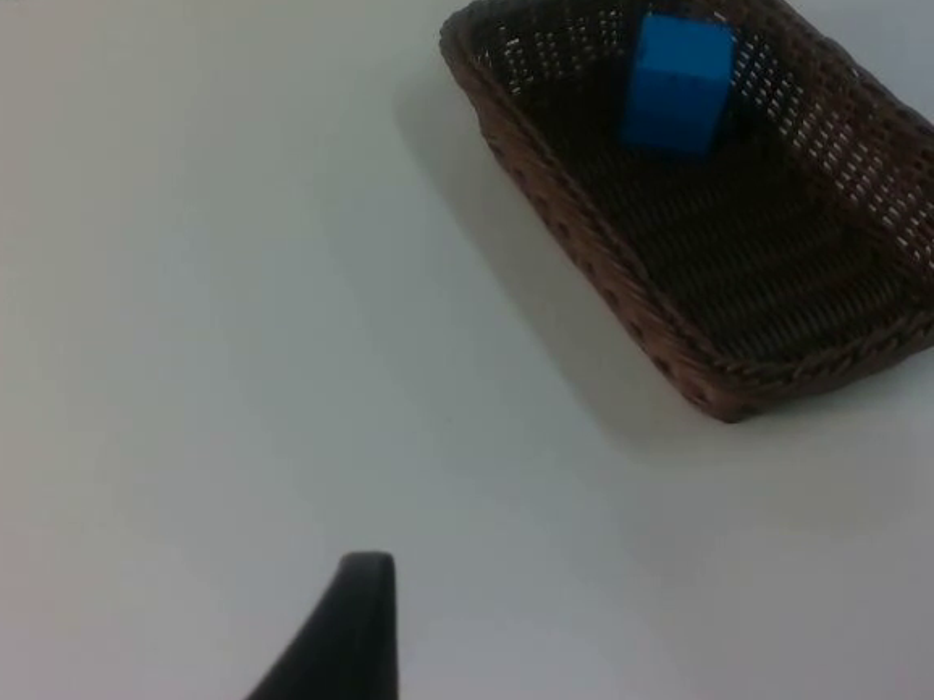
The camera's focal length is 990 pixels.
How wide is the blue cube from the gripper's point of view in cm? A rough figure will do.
The breadth of the blue cube is about 5 cm.
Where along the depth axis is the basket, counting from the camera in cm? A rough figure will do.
The distance between the lens and the basket is 51 cm.
